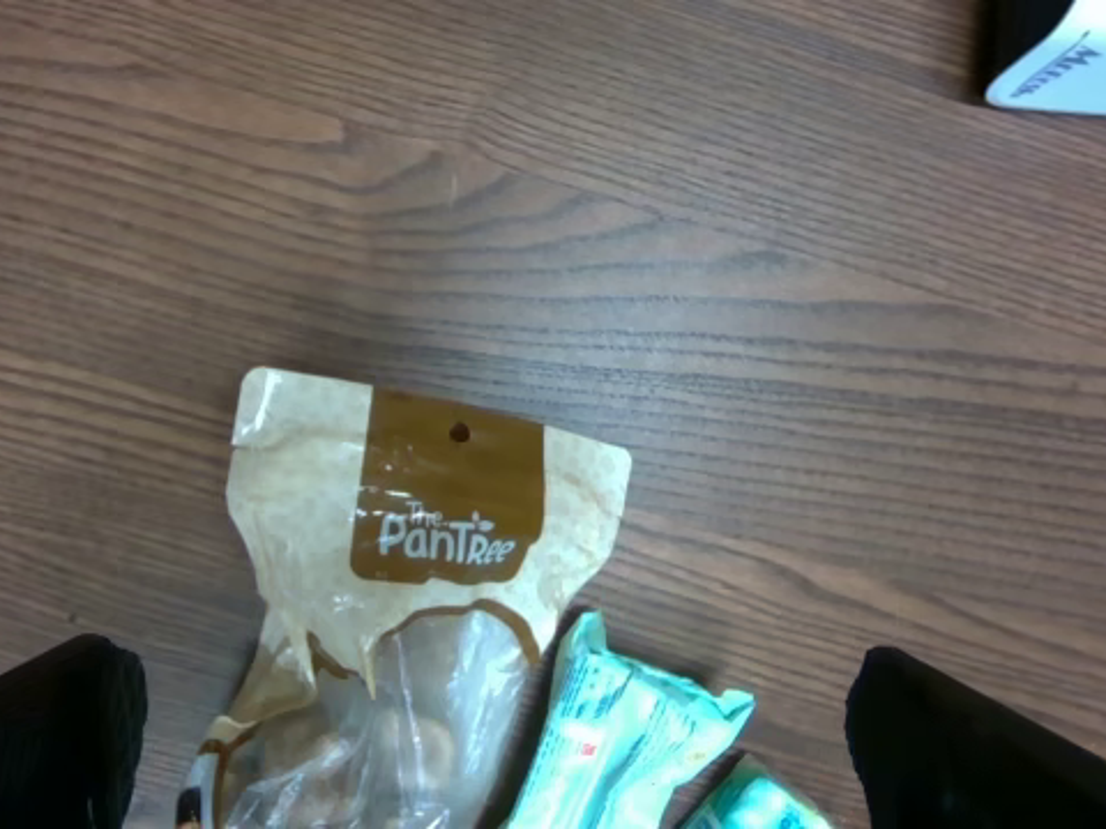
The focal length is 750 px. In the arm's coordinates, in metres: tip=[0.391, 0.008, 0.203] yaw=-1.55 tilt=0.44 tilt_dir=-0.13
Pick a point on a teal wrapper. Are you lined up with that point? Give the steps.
Teal wrapper: at (637, 728)
Spot straight below the gripper: (450, 507)
Offset right in the picture ≈ 0.070 m
Offset up in the picture ≈ -0.084 m
Picture right, in the arm's axes = (cos(yaw), sin(yaw)) = (cos(-1.55), sin(-1.55)) = (0.021, -1.000)
Picture up, in the arm's axes = (-sin(yaw), cos(yaw)) = (1.000, 0.021)
Move = offset right × picture right + offset up × picture up = 0.070 × (0.021, -1.000) + (-0.084) × (1.000, 0.021) = (-0.083, -0.072) m
Target = tip + move = (0.391, 0.008) + (-0.083, -0.072) = (0.308, -0.064) m
Distance to move = √((-0.083)² + (-0.072)²) = 0.110 m
Lined up (within 0.02 m)? 0.110 ≥ 0.02, so no
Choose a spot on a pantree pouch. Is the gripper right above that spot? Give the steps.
Pantree pouch: at (427, 510)
Spot straight below the gripper: (450, 507)
Offset right in the picture ≈ -0.008 m
Offset up in the picture ≈ -0.001 m
Picture right, in the arm's axes = (cos(yaw), sin(yaw)) = (cos(-1.55), sin(-1.55)) = (0.021, -1.000)
Picture up, in the arm's axes = (-sin(yaw), cos(yaw)) = (1.000, 0.021)
Move = offset right × picture right + offset up × picture up = -0.008 × (0.021, -1.000) + (-0.001) × (1.000, 0.021) = (-0.001, 0.008) m
Target = tip + move = (0.391, 0.008) + (-0.001, 0.008) = (0.390, 0.016) m
Distance to move = √((-0.001)² + 0.008²) = 0.008 m
Lined up (within 0.02 m)? 0.008 < 0.02, so yes
